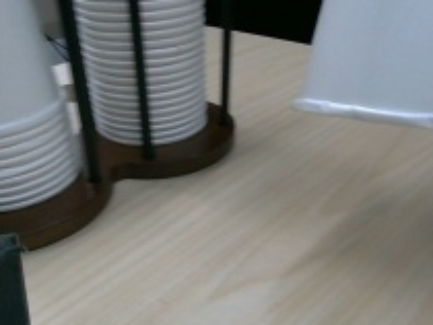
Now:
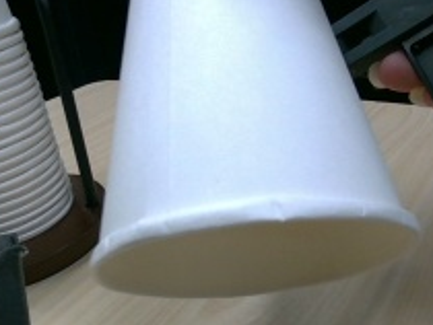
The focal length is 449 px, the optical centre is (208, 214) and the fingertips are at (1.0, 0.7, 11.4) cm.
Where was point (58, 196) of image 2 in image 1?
[199, 113]
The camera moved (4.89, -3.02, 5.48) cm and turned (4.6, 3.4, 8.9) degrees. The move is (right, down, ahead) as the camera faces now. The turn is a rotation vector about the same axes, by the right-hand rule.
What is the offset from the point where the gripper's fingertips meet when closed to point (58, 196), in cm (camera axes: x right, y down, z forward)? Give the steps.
Match in image 1: (199, 113)
Lens distortion: small
Corrected for the turn = (199, 113) rotated by (-4.6, -3.4, -8.9) degrees = (160, 154)
Shift in x = 160 - 58 = 102 px
Pixels from centre = 160 - 208 = -48 px
Depth = (focal length * move right - pixels from centre * move ahead) / shift = (449 * 4.89 - (-48) * 5.48) / 102 = (2195.61 - (-263.04)) / 102 = 2458.65 / 102 = 24.1 cm
Right of the camera = (x - centre x) * depth / focal length = (58 - 208) * 24.1 / 449 = -8.1 cm
Down from the camera = (y - centre y) * depth / focal length = (196 - 214) * 24.1 / 449 = -1.0 cm
Offset = (right, down, depth) - fingertips = (-8.1, -1.0, 24.1) - (1.0, 0.7, 11.4) = (-9.1, -1.7, 12.7) cm
Between the fingers? no
